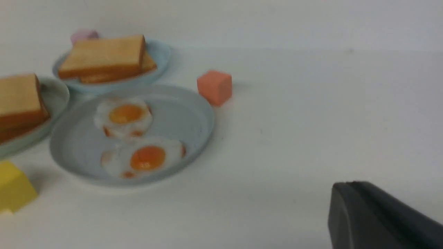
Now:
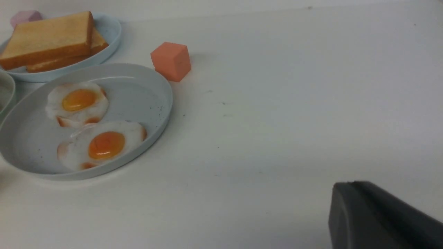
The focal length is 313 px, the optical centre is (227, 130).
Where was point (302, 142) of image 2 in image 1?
[340, 177]
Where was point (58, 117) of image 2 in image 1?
[105, 127]
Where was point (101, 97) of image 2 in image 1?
[147, 113]
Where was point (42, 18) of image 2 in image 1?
[99, 37]
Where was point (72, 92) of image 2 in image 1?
[120, 106]
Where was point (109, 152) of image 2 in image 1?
[150, 164]
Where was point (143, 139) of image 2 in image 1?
[182, 156]
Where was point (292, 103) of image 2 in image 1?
[331, 138]
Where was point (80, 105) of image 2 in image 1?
[126, 118]
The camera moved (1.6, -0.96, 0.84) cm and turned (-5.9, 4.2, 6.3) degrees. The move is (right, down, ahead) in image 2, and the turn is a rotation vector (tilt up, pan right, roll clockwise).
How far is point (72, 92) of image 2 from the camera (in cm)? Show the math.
Match in image 1: (120, 106)
Lens distortion: small
Without the rotation = (120, 106) rotated by (5.9, -4.2, -6.3) degrees = (88, 86)
Shift in x = 88 - 72 = 16 px
Pixels from centre = 88 - 227 = -139 px
Depth = (focal length × move right - pixels from centre × move ahead) / shift = (313 × 1.6 - (-139) × 0.84) / 16 = (500.8 - (-116.76)) / 16 = 617.56 / 16 = 38.6 cm
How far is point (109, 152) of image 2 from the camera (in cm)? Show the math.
Match in image 1: (150, 164)
Lens distortion: small
Without the rotation = (150, 164) rotated by (5.9, -4.2, -6.3) degrees = (128, 142)
Shift in x = 128 - 109 = 19 px
Pixels from centre = 128 - 227 = -99 px
Depth = (focal length × move right - pixels from centre × move ahead) / shift = (313 × 1.6 - (-99) × 0.84) / 19 = (500.8 - (-83.16)) / 19 = 583.96 / 19 = 30.7 cm
